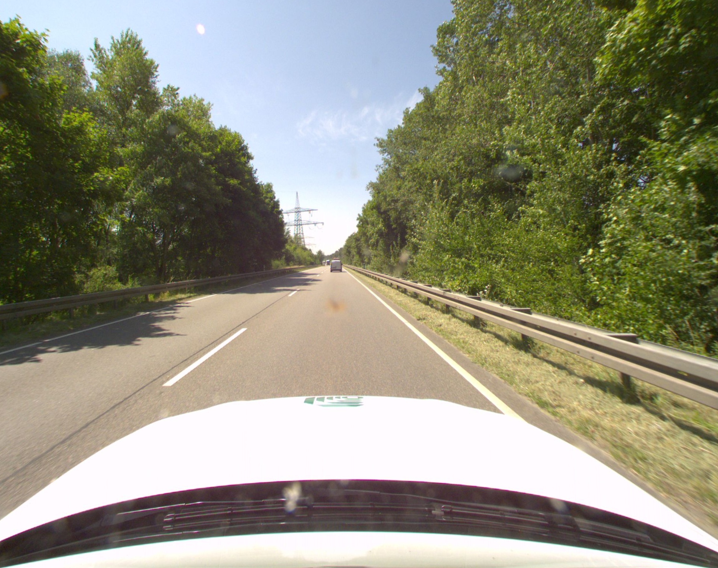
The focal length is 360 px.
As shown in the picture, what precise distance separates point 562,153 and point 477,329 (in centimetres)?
574

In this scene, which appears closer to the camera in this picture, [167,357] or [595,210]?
[167,357]

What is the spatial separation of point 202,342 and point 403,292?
10309mm

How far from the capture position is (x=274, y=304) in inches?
520

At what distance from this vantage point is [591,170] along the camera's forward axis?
1190cm

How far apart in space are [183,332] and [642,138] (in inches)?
403

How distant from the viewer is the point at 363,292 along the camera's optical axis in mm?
18017

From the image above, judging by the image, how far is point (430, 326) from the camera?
27.5ft

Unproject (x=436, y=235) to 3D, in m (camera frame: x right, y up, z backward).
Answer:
(3.35, 2.13, -16.45)

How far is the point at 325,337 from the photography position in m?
7.43

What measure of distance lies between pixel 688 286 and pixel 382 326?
5432 mm

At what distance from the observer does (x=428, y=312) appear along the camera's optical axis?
10.2m

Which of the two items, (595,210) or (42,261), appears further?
(42,261)

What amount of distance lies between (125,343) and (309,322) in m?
4.02

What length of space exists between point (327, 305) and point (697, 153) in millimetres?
9707

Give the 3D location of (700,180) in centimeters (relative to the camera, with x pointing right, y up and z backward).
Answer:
(608, 185, -699)

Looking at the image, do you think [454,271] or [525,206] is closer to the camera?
[454,271]

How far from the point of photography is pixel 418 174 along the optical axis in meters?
19.5

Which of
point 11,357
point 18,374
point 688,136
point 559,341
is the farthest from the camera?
point 688,136

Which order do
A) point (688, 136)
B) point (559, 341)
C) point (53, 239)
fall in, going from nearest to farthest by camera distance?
point (559, 341), point (688, 136), point (53, 239)

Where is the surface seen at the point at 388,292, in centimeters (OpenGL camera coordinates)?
(123, -34, -1682)

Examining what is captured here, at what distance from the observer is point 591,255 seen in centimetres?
908

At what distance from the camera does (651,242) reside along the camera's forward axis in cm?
645
